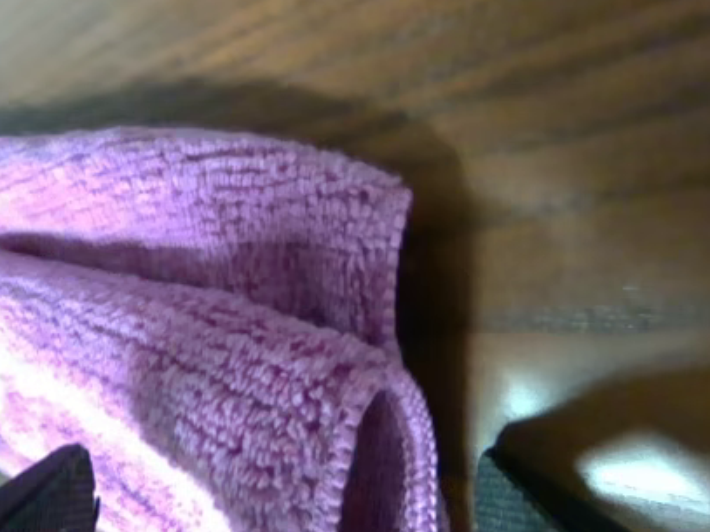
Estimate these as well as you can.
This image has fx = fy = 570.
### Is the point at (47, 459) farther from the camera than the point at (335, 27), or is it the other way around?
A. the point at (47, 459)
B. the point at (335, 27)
B

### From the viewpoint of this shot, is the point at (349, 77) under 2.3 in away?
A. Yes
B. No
B

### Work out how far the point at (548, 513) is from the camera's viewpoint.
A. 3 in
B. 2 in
A

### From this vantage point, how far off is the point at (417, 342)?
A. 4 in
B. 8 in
A

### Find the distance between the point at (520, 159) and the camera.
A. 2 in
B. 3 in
B

